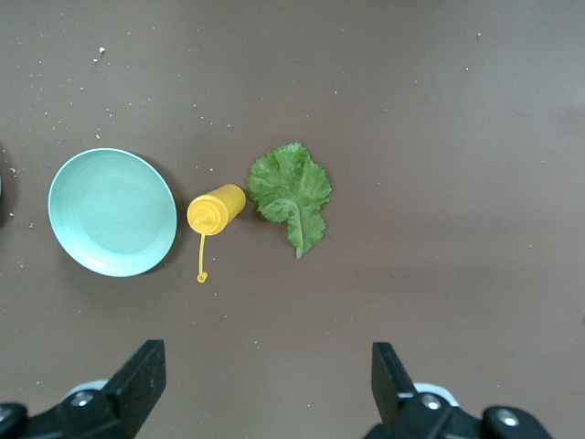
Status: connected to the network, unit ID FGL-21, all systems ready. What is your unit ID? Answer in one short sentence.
My unit ID is FGL-21.
closer one? the lettuce at pixel (292, 194) / the bottle at pixel (215, 210)
bottle
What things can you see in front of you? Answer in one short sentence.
I can see a turquoise plate, a small yellow squeeze bottle, a green leaf and my gripper's black fingers on or above a brown surface with white specks.
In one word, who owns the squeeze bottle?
Unknown
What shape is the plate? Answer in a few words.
Round, like a circle
